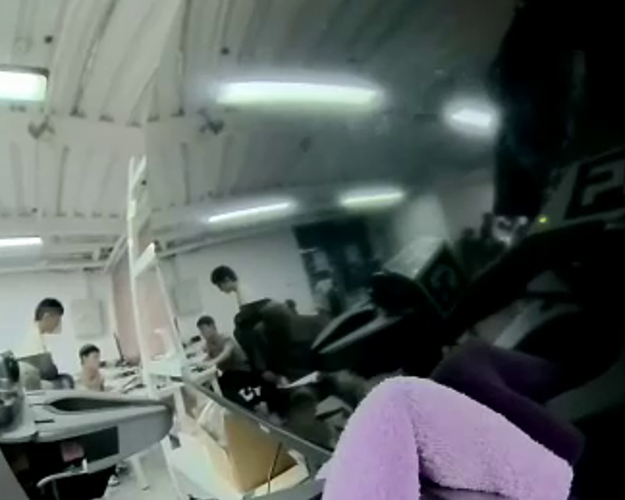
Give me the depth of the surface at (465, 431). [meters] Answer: 0.067 m
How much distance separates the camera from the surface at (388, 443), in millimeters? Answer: 67 mm
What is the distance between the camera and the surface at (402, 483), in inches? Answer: 2.3 in
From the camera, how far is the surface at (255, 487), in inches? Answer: 28.5 in
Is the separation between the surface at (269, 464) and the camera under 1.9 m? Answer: yes
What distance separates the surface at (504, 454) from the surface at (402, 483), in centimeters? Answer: 3.5 cm
